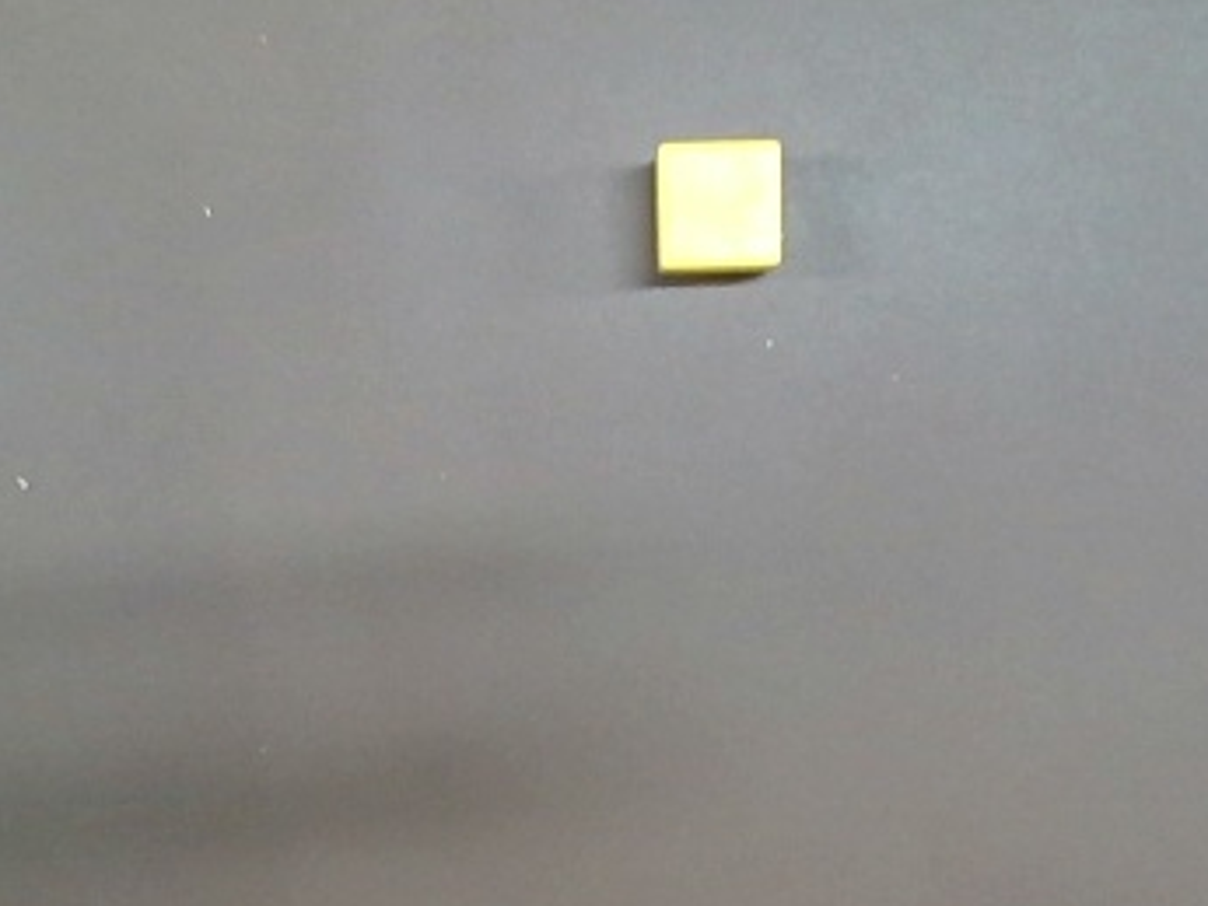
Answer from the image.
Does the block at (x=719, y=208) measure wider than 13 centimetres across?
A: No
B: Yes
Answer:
A
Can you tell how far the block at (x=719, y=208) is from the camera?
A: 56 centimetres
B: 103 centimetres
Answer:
A
